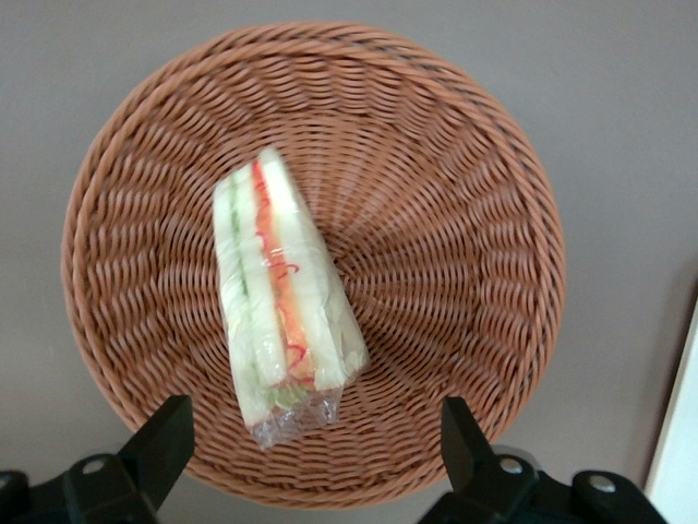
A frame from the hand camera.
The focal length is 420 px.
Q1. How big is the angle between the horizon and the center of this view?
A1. approximately 78 degrees

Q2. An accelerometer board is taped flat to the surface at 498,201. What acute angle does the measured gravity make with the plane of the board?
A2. approximately 24 degrees

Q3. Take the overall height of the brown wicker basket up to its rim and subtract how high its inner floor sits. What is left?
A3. approximately 0.05 metres

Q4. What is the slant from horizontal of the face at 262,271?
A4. approximately 44 degrees

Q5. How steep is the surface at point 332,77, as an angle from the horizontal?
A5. approximately 63 degrees

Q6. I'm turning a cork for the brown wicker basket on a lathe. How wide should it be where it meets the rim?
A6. approximately 0.27 metres

